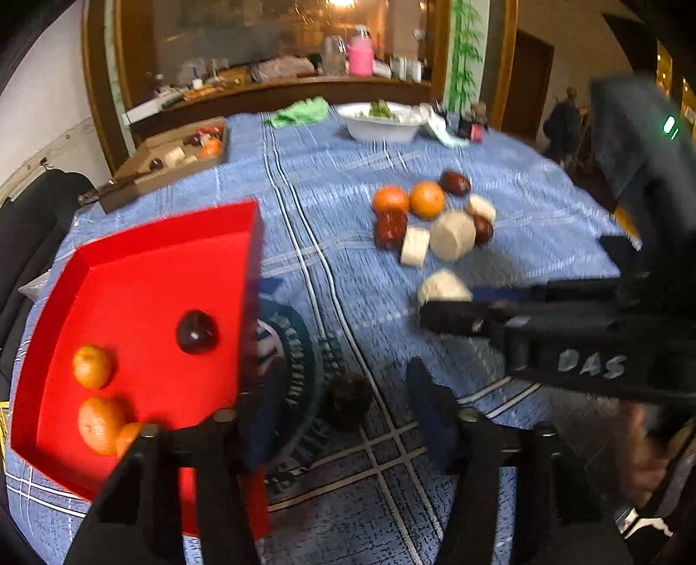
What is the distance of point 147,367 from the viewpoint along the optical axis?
14.1cm

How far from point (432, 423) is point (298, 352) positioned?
0.315 ft

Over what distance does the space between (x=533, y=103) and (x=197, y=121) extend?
4.866 m

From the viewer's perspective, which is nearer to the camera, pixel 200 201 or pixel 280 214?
pixel 280 214

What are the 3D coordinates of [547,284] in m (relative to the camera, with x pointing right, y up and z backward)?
(0.115, 0.005, -0.122)

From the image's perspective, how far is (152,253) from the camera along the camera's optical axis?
215mm

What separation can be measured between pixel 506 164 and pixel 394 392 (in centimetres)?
45.9

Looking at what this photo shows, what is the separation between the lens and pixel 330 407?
0.124m

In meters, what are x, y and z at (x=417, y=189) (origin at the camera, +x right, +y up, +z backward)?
(0.066, 0.098, -0.233)

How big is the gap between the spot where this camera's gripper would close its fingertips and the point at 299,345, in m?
0.039

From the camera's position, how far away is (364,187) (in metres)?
0.280

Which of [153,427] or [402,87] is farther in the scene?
[402,87]

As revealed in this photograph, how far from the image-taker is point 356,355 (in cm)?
15.5

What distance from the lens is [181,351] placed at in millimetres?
151

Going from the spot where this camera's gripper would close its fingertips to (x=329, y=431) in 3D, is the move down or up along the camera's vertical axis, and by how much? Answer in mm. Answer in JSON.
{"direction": "down", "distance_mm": 37}

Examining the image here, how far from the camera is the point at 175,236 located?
21.4cm

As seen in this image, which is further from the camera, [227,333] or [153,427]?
[227,333]

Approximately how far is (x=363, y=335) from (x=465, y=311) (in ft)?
0.228

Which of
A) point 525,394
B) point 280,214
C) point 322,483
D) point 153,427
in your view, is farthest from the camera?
point 280,214

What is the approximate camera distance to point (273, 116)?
0.472 m

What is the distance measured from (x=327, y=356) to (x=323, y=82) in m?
0.867

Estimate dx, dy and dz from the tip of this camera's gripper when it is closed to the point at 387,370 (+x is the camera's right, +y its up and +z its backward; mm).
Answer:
(23, -10, -18)

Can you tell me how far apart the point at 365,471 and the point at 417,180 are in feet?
1.016

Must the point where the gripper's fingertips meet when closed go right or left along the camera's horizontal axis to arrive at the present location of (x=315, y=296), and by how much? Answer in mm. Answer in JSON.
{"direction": "left", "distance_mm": 21}

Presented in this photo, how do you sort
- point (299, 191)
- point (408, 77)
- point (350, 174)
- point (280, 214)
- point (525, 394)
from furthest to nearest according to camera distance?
point (408, 77) → point (350, 174) → point (299, 191) → point (280, 214) → point (525, 394)

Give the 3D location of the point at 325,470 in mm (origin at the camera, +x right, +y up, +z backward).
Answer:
(-11, -89, -112)

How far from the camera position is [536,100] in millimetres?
2685
